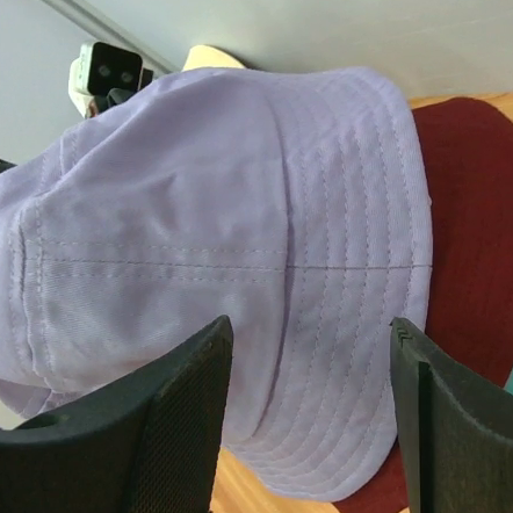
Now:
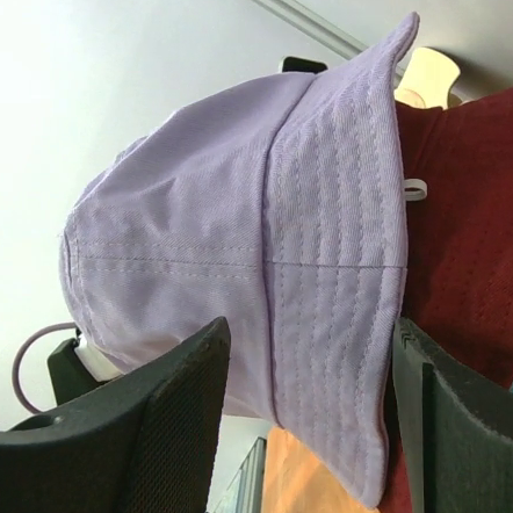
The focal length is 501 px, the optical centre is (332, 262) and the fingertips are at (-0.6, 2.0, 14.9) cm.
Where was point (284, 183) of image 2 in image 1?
[311, 192]
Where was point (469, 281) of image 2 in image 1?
[473, 281]
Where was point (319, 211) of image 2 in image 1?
[346, 219]
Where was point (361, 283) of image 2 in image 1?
[390, 283]
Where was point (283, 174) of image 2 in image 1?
[309, 184]
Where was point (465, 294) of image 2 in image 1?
[473, 291]
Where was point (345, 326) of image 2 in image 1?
[374, 324]
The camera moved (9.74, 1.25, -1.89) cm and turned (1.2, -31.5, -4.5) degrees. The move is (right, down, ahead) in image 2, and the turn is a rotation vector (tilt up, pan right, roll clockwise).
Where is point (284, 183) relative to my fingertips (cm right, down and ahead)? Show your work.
Same point in image 1: (311, 192)
Lens distortion: small
Corrected for the turn = (311, 192) rotated by (-1.2, 31.5, 4.5) degrees = (617, 204)
Disparity in x = 617 - 284 = 333 px
Pixels from centre = 617 - 332 = 285 px
Depth = (focal length * move right - pixels from centre * move ahead) / disparity = (501 * 9.74 - 285 * (-1.89)) / 333 = (4879.74 - (-538.65)) / 333 = 5418.39 / 333 = 16.3 cm
Right of the camera = (x - centre x) * depth / focal length = (284 - 332) * 16.3 / 501 = -1.6 cm
Down from the camera = (y - centre y) * depth / focal length = (183 - 262) * 16.3 / 501 = -2.6 cm
Offset = (right, down, depth) - fingertips = (-1.6, -2.6, 16.3) - (-0.6, 2.0, 14.9) = (-1.0, -4.6, 1.4) cm
Is that point where the fingertips would close? no
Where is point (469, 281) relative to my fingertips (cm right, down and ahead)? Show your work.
Same point in image 1: (473, 281)
Lens distortion: small
Corrected for the turn = (473, 281) rotated by (-1.2, 31.5, 4.5) degrees = (870, 332)
Disparity in x = 870 - 469 = 401 px
Pixels from centre = 870 - 332 = 538 px
Depth = (focal length * move right - pixels from centre * move ahead) / disparity = (501 * 9.74 - 538 * (-1.89)) / 401 = (4879.74 - (-1016.82)) / 401 = 5896.56 / 401 = 14.7 cm
Right of the camera = (x - centre x) * depth / focal length = (469 - 332) * 14.7 / 501 = 4.0 cm
Down from the camera = (y - centre y) * depth / focal length = (281 - 262) * 14.7 / 501 = 0.6 cm
Offset = (right, down, depth) - fingertips = (4.0, 0.6, 14.7) - (-0.6, 2.0, 14.9) = (4.6, -1.4, -0.2) cm
Is that point where the fingertips would close? maybe
